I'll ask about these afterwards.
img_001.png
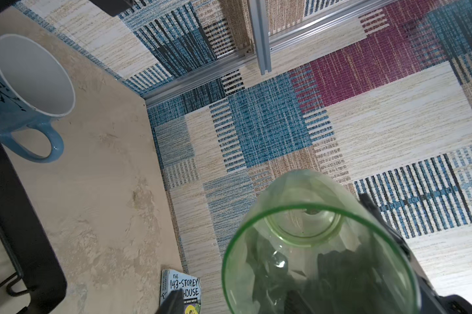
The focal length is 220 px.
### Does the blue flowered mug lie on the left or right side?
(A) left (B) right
A

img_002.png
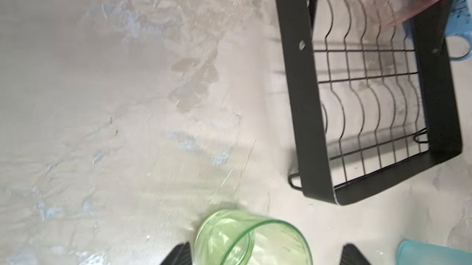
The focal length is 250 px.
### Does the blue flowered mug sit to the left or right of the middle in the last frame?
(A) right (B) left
A

